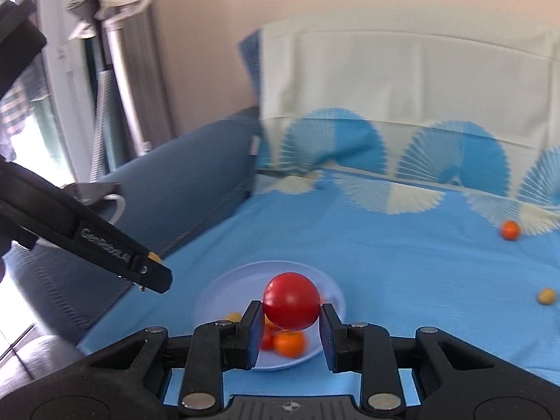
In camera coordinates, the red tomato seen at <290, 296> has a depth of 12.7 centimeters.
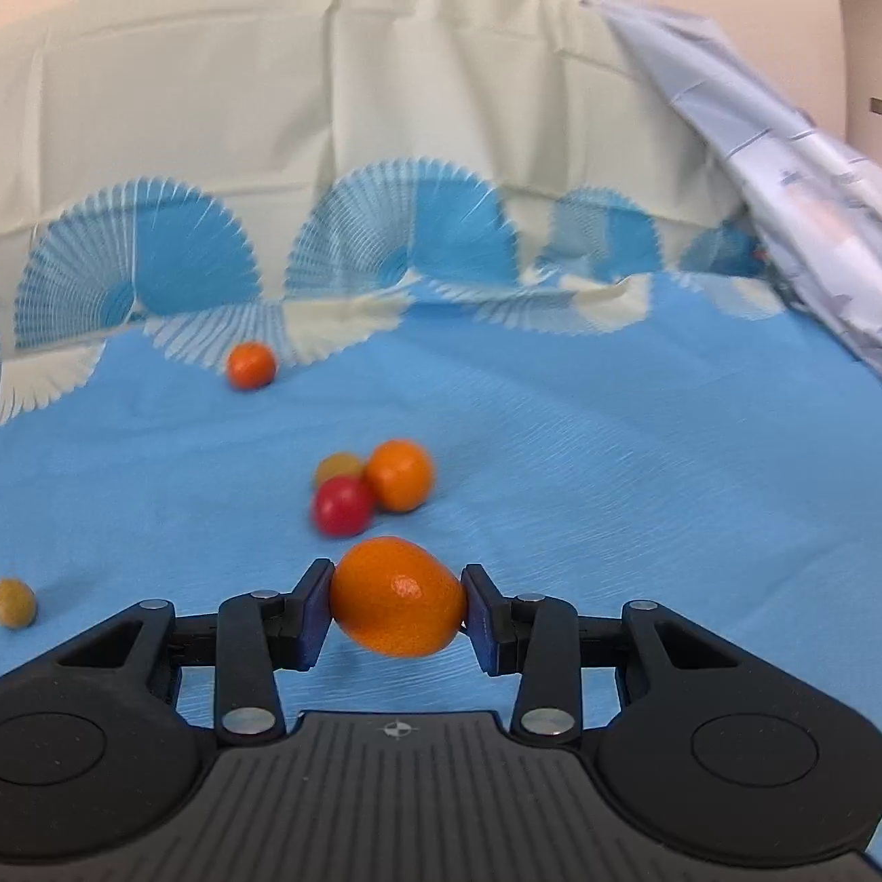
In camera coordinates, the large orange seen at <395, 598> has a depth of 11.8 centimeters.
